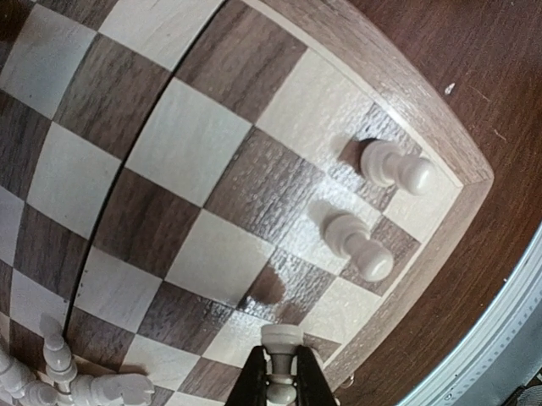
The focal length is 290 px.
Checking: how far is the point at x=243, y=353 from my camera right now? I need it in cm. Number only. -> 11.4
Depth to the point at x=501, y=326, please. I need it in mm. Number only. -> 222
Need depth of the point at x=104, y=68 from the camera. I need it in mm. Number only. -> 67
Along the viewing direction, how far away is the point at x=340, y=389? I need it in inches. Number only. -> 7.2
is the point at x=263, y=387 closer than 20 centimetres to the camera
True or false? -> True
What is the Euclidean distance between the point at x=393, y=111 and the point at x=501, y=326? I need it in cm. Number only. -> 28.2
